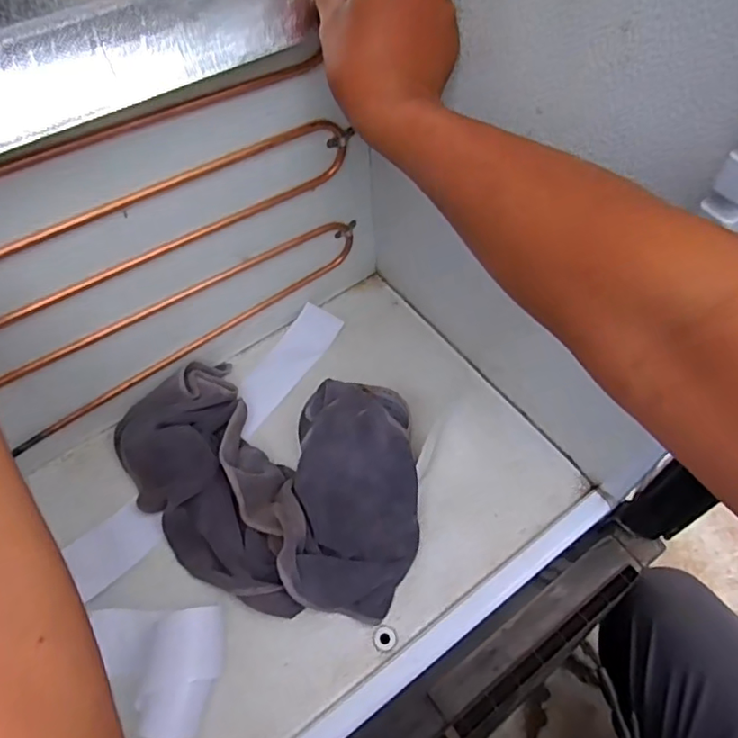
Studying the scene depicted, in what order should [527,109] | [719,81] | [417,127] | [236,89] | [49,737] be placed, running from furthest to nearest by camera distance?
[236,89] > [527,109] > [417,127] > [719,81] > [49,737]

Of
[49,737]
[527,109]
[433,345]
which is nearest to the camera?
[49,737]

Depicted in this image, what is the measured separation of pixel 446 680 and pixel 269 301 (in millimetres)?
452

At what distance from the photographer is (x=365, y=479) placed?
0.53m

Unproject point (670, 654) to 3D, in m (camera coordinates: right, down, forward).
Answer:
(0.319, 0.302, 0.596)

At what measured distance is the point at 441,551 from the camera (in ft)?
1.81

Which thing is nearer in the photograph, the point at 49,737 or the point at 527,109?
the point at 49,737

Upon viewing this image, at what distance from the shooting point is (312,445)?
0.55 m

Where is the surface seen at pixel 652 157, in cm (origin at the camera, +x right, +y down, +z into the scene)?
(17.3, -12.9, 34.6)

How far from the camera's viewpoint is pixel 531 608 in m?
0.57

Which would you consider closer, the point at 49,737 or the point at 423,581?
the point at 49,737

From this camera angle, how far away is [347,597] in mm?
528

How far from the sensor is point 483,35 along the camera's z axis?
39.9 cm

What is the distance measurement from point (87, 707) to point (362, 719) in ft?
1.05

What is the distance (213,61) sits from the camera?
1.368ft

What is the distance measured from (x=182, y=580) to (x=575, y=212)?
489 millimetres

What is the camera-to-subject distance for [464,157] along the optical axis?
320mm

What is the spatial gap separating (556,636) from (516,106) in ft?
1.59

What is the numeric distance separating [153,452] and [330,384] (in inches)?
7.85

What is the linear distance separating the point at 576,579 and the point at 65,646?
498 millimetres

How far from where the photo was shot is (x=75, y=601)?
0.904ft

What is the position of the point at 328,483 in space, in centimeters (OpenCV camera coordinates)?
(-3.8, 11.0, 54.0)

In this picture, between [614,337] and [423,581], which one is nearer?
[614,337]
